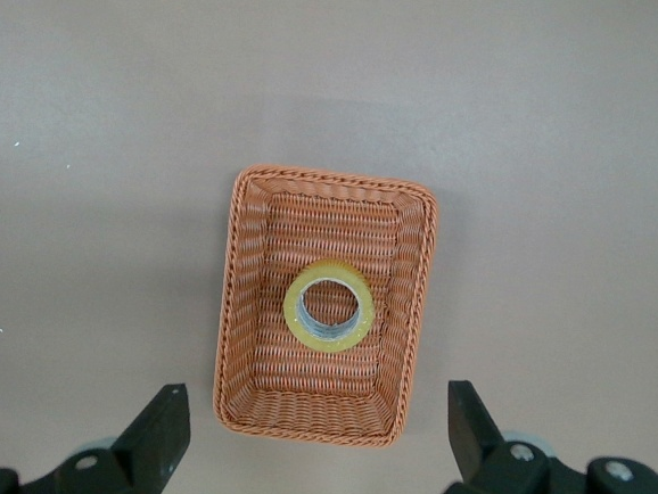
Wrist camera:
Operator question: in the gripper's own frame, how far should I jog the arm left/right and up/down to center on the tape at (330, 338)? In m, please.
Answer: To line the gripper up with the tape at (330, 338) in its own frame, it should move 0.007 metres left and 0.122 metres down.
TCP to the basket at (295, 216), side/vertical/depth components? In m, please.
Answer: 0.053 metres left, 0.028 metres up and 0.416 metres forward in the gripper frame.
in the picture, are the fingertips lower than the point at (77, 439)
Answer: No.
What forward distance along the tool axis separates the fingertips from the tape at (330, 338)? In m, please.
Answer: The tape at (330, 338): 0.379 metres.
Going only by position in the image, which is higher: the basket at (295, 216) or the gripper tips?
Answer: The basket at (295, 216) is higher in the image.
